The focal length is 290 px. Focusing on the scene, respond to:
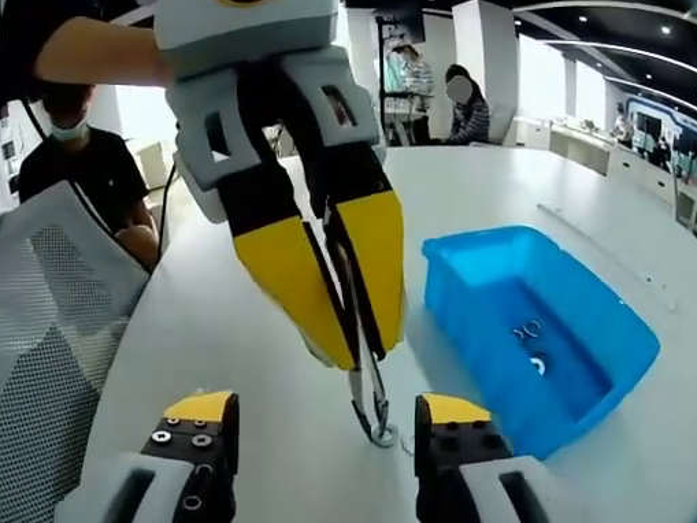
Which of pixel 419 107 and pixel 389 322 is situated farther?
pixel 419 107

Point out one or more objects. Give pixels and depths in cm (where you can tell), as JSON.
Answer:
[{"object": "table", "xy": [300, 479], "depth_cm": 11.6}, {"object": "tweezers", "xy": [366, 392]}]

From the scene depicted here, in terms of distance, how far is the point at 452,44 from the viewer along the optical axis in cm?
316.2

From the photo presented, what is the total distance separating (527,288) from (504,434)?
0.15 meters

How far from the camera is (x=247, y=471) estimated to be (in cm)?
11.7

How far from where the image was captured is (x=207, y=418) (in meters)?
0.08

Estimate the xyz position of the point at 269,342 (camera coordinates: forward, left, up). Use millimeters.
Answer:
(199, 57, -59)

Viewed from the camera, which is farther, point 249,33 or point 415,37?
point 415,37

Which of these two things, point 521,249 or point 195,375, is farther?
point 521,249

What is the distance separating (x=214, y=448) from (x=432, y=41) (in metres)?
4.60

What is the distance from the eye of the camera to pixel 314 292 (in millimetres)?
79

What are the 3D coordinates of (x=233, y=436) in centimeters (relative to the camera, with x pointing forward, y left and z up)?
(8.2, 3.9, -6.1)

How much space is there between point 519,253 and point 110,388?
14.32 inches

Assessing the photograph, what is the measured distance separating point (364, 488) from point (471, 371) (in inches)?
3.85

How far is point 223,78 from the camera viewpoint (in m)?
0.09

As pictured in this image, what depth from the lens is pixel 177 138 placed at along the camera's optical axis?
0.09 meters

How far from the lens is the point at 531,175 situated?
554 mm

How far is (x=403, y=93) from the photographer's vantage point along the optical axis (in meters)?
1.62
